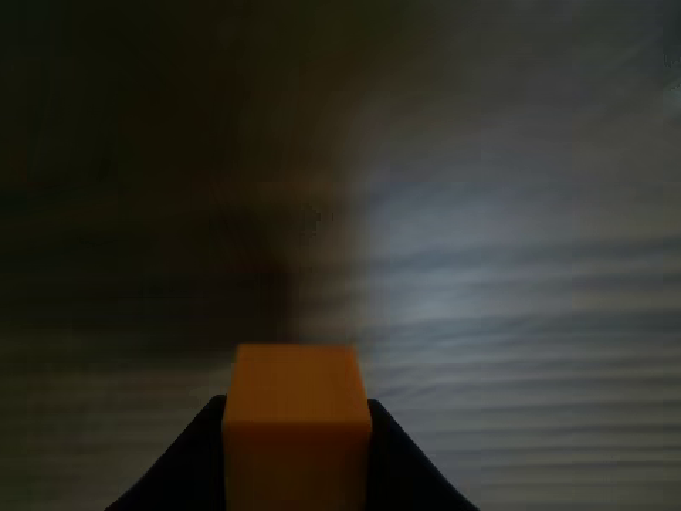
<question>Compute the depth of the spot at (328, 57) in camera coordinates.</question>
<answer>That's 11.1 centimeters.</answer>
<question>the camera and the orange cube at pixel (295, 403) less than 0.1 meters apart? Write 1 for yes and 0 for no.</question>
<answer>1</answer>
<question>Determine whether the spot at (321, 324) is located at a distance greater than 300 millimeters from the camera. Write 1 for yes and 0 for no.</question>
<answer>0</answer>
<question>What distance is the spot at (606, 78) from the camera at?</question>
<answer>Roughly 12.3 centimeters from the viewpoint.</answer>
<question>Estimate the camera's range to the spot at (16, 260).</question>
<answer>Maybe 11.2 centimeters.</answer>
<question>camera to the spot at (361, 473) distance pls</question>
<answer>I'd say 7.9 centimeters.</answer>
